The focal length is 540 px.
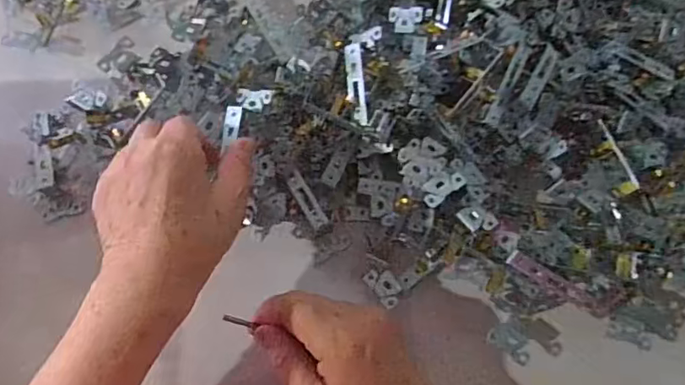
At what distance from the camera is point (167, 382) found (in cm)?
39.4

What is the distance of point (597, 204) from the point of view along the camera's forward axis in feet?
1.420

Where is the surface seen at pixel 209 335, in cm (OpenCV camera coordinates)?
(-10.0, 10.8, 40.8)

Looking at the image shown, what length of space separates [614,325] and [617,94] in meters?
0.189

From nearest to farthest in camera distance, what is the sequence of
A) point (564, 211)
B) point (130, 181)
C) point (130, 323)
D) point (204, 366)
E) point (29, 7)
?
1. point (130, 323)
2. point (130, 181)
3. point (204, 366)
4. point (564, 211)
5. point (29, 7)

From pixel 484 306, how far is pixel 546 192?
4.46 inches

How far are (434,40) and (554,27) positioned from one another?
10.7cm

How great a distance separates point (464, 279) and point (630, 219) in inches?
5.83

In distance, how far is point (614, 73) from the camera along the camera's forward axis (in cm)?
46.2

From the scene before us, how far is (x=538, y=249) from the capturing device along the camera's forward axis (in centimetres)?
41.8

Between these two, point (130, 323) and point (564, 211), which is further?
point (564, 211)

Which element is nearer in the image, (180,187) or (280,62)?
(180,187)

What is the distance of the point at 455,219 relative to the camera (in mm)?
424

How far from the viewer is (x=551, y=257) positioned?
1.343 feet

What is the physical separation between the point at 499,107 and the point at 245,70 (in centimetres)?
20.9

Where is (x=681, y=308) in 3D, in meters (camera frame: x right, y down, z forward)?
(0.268, 0.092, 0.428)

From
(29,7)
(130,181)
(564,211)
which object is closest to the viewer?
(130,181)

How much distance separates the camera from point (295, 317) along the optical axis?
349mm

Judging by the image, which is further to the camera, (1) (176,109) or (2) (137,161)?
(1) (176,109)

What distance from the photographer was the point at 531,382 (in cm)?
41.0

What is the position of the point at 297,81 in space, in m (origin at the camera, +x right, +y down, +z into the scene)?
(-0.037, -0.091, 0.446)

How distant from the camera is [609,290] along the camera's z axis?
1.373ft

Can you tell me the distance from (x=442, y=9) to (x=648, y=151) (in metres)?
0.211
